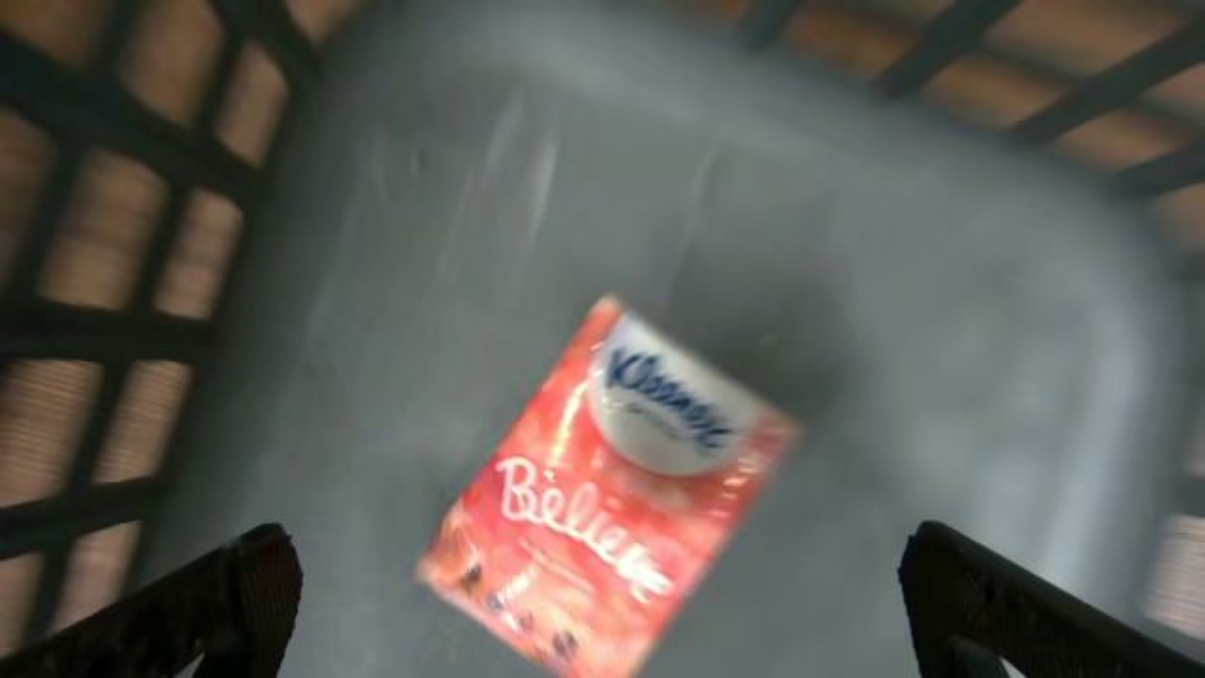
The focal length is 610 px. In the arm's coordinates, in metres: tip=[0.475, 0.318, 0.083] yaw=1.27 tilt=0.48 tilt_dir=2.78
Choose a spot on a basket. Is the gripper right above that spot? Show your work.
Basket: at (980, 322)
Going straight down, the gripper lands at: (591, 460)
Error right in the image ≈ 0.124 m
Error up in the image ≈ 0.043 m
Image right, in the arm's axes = (cos(yaw), sin(yaw)) = (cos(1.27), sin(1.27)) = (0.296, 0.955)
Image up, in the arm's axes = (-sin(yaw), cos(yaw)) = (-0.955, 0.296)
Move = error right × image right + error up × image up = 0.124 × (0.296, 0.955) + 0.043 × (-0.955, 0.296) = (-0.004, 0.131) m
Goal = tip + move = (0.475, 0.318) + (-0.004, 0.131) = (0.471, 0.449) m
Distance to move = √((-0.004)² + 0.131²) = 0.131 m
Lined up (within 0.02 m)? 0.131 ≥ 0.02, so no
